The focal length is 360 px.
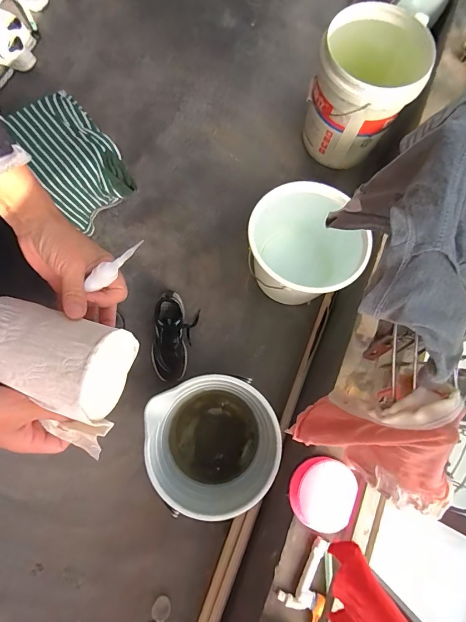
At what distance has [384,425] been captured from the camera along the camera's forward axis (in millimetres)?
247

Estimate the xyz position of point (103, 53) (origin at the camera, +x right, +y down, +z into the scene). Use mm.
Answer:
(-445, -886, 1230)

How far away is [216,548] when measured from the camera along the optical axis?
94.1 centimetres

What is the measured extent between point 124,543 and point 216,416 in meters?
0.393

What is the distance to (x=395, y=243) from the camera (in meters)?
0.214

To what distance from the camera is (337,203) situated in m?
0.953

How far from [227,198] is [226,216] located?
0.058 metres

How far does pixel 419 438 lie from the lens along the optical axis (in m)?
0.223

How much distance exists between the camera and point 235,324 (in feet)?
3.583

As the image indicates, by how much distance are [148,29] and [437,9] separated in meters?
0.973

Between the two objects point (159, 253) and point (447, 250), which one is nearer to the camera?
point (447, 250)

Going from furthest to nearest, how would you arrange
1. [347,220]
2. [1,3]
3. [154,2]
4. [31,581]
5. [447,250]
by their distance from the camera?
[154,2] → [1,3] → [31,581] → [347,220] → [447,250]

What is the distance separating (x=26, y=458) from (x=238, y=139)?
1.177 metres

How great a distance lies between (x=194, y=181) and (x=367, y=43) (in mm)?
640

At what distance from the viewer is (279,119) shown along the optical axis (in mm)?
1253

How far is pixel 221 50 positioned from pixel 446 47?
737 mm

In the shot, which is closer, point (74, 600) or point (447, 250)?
point (447, 250)

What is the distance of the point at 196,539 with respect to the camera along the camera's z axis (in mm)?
950

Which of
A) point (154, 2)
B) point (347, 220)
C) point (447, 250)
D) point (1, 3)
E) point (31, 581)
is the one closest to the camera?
point (447, 250)

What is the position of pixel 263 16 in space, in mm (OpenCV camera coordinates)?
(120, -1164, 1412)

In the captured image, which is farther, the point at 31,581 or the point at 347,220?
the point at 31,581

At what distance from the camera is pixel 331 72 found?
922 millimetres

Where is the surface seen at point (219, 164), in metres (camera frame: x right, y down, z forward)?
(-0.046, -0.488, 1.195)
